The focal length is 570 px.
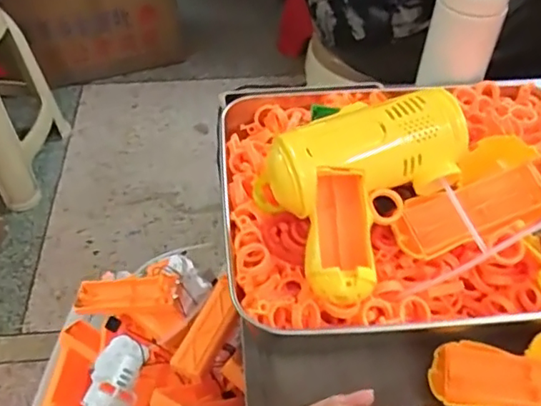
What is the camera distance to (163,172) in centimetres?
147.8

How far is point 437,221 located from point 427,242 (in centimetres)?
1.8

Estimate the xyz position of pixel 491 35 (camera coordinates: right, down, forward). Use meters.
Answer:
(0.196, -0.148, 0.502)

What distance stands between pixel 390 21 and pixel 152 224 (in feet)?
2.494

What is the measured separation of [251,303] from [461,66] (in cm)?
31.3

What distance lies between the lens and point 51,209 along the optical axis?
1432 mm

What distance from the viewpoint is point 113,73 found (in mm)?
1771

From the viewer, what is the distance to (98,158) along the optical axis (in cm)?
152.4

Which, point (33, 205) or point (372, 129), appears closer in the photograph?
point (372, 129)

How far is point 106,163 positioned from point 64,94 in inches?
14.82

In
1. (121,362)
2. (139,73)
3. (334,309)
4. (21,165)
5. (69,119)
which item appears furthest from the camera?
(139,73)

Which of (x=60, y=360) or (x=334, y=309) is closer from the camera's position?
(x=334, y=309)

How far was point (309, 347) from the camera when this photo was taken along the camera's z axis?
386 mm

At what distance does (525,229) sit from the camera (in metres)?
0.376

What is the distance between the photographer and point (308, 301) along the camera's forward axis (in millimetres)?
361

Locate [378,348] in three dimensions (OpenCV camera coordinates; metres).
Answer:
(0.074, 0.100, 0.390)

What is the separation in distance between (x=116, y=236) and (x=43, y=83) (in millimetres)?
498

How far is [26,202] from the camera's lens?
1406 mm

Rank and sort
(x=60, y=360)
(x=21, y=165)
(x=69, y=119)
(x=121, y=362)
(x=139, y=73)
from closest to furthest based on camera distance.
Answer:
1. (x=121, y=362)
2. (x=60, y=360)
3. (x=21, y=165)
4. (x=69, y=119)
5. (x=139, y=73)

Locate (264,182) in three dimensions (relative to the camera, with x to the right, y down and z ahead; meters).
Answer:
(-0.005, -0.015, 0.405)

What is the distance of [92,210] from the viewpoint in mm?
1427

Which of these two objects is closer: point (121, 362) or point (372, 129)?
point (372, 129)

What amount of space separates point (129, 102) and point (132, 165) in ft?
0.948
